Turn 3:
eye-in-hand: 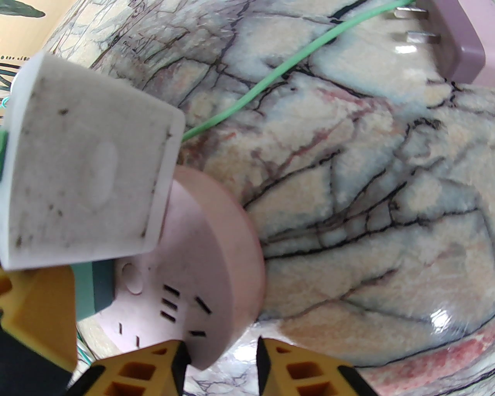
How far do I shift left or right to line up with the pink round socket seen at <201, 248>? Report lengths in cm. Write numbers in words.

Left one centimetre.

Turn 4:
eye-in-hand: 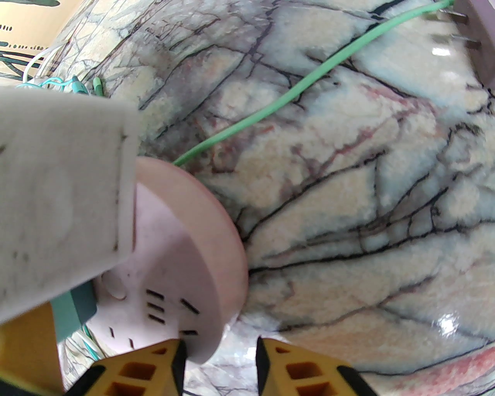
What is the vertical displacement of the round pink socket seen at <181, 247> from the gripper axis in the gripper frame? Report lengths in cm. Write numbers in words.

Up three centimetres.

